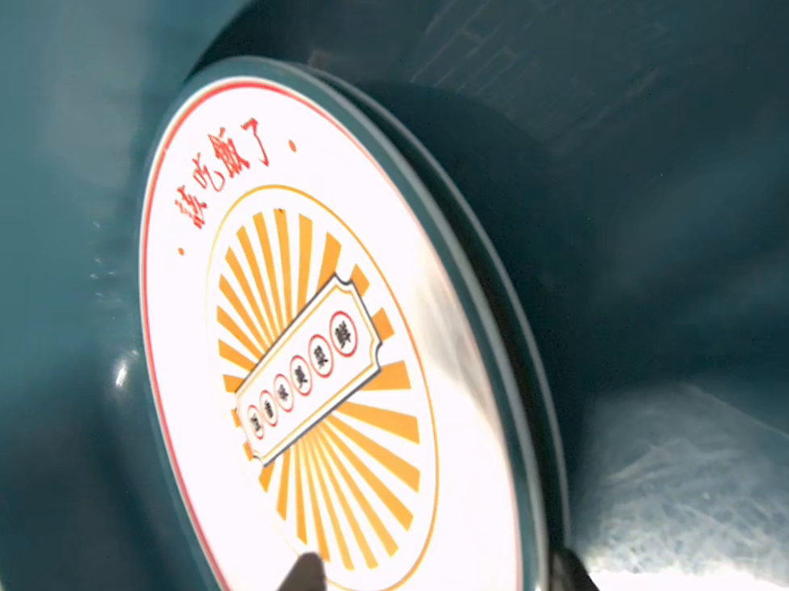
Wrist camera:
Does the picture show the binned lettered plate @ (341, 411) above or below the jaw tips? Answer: above
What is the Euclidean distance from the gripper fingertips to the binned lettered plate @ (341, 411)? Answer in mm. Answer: 61 millimetres
